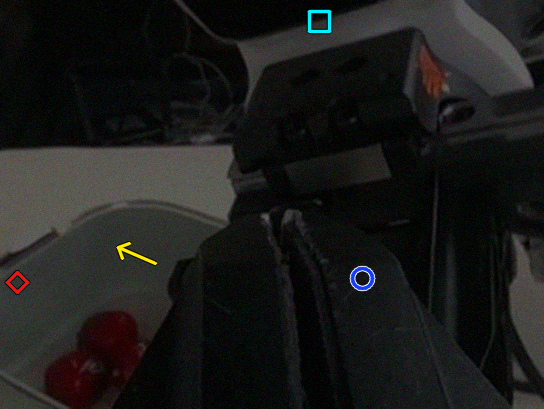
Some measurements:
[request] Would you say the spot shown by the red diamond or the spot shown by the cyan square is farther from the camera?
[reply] spot shown by the red diamond
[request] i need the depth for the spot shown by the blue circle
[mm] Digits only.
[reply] 77
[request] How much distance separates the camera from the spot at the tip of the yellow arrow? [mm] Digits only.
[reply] 467
